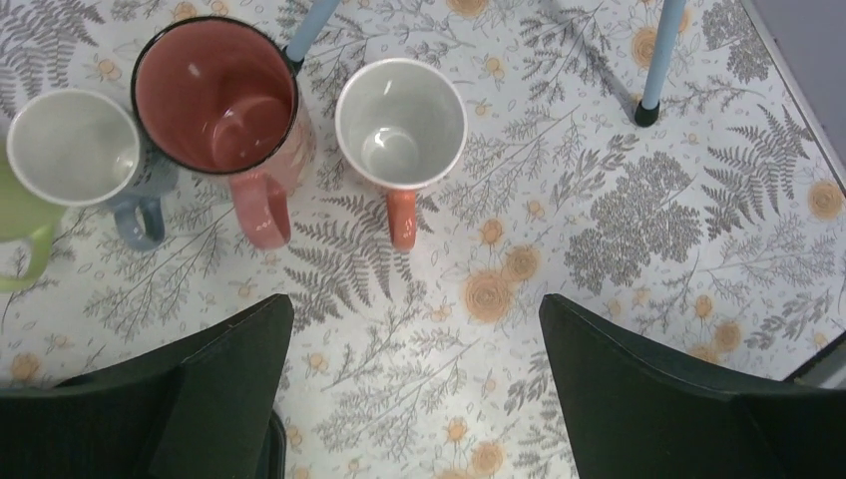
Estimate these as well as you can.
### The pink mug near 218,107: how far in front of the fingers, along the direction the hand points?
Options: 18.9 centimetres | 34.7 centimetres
18.9 centimetres

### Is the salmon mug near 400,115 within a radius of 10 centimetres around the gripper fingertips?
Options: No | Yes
No

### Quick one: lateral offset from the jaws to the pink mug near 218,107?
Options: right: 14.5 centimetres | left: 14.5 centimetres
left: 14.5 centimetres

